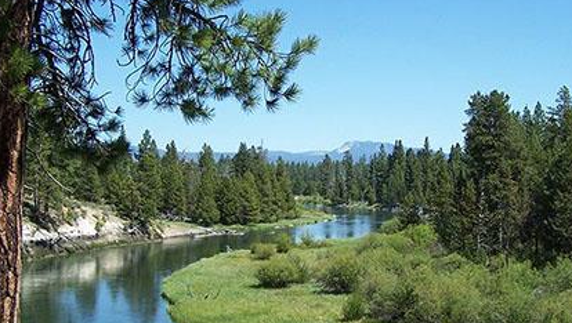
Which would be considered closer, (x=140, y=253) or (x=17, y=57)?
(x=17, y=57)

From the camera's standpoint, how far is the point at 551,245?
50.0m

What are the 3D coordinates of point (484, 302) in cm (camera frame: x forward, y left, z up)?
(2983, -804, -574)

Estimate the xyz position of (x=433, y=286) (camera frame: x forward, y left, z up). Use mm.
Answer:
(32445, -6469, -5496)

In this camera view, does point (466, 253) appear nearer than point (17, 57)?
No

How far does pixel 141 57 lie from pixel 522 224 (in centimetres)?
5160

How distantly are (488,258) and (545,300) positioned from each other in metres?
21.2

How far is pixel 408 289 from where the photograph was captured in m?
33.3

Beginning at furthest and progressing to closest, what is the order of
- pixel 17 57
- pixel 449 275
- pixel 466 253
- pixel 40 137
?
pixel 466 253 > pixel 449 275 > pixel 40 137 > pixel 17 57

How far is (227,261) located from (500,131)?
23278mm

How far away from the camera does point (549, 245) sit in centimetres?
5061

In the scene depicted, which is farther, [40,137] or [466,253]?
[466,253]

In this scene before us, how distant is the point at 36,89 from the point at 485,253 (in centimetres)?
5002

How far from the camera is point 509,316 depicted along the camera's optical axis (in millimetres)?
28784

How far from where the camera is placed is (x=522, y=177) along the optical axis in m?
57.6

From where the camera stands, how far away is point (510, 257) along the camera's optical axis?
4815cm

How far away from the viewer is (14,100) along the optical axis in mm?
6195

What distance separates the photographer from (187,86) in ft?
26.0

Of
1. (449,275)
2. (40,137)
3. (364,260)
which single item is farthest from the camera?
(364,260)

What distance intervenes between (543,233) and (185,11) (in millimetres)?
48706

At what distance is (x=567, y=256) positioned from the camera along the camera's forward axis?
4464 cm

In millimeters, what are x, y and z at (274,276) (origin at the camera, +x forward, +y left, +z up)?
(46139, 721, -7158)

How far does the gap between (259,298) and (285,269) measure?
236 inches
